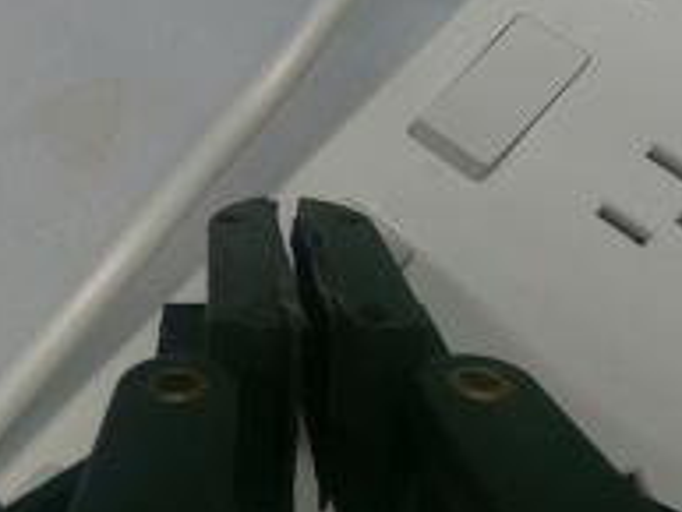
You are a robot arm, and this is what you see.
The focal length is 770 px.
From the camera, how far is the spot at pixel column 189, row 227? 14.5 cm.
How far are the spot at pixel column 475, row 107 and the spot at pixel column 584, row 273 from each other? 3.0 cm.
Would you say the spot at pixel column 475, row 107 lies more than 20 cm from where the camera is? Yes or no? No.
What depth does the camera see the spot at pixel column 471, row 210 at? 12.1 cm.
